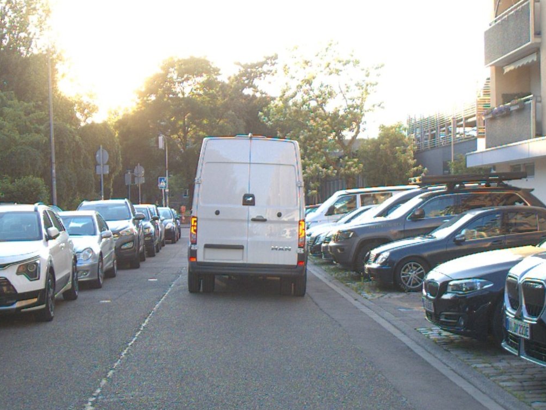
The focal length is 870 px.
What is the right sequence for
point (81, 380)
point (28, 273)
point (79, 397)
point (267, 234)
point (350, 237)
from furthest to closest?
point (350, 237), point (267, 234), point (28, 273), point (81, 380), point (79, 397)

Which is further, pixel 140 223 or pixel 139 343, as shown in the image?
pixel 140 223

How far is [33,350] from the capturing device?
363 inches

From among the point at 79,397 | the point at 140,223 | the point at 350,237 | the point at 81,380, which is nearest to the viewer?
the point at 79,397

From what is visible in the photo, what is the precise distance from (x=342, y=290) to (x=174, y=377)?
30.0 ft

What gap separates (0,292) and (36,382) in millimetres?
2055

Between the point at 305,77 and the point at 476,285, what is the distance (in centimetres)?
5560

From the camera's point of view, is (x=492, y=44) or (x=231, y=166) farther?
(x=492, y=44)

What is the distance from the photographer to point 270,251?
551 inches

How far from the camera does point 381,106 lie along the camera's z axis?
6259 centimetres

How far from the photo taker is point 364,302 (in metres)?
14.5

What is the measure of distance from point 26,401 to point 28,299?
14.3 ft

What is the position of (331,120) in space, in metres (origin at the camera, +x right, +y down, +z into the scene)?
(4.15, -5.68, 62.07)

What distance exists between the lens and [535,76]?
95.4 feet

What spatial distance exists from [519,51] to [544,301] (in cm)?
2066

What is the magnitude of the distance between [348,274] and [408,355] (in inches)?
423

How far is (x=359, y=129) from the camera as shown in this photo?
6483 cm

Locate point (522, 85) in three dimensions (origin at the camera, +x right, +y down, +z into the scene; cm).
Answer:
(832, -379, 2945)

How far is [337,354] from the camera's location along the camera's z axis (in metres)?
9.13

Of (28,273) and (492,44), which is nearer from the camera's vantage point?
(28,273)

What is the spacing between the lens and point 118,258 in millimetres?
19521

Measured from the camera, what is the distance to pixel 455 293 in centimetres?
946

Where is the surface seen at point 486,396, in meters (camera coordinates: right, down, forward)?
(1.76, 1.50, 7.27)
